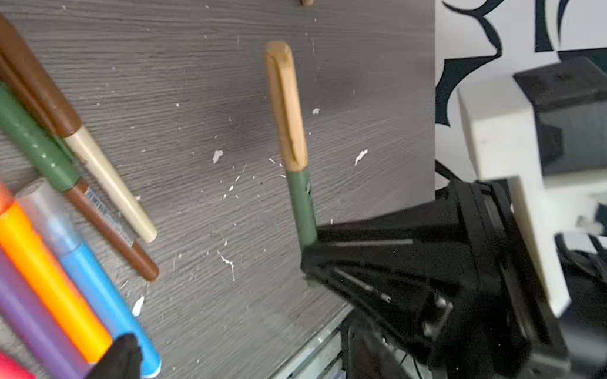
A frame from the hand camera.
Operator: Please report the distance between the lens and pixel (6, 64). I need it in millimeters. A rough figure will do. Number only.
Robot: 148
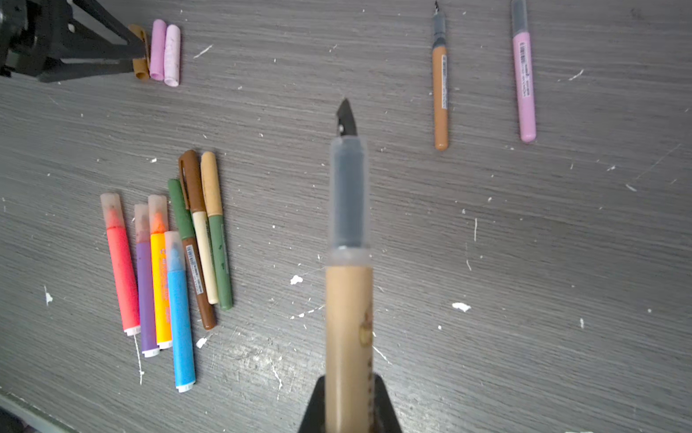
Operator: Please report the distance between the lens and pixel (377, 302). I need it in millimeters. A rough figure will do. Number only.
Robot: 242
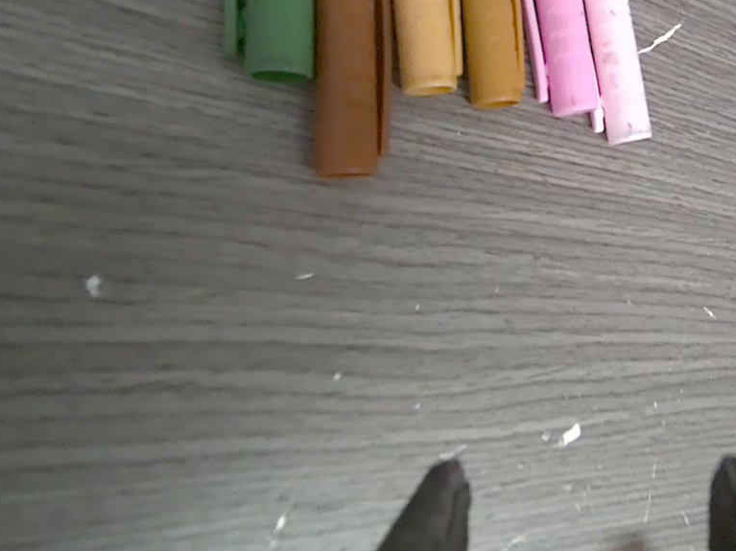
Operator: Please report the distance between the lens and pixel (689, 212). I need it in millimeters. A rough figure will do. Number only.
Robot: 192
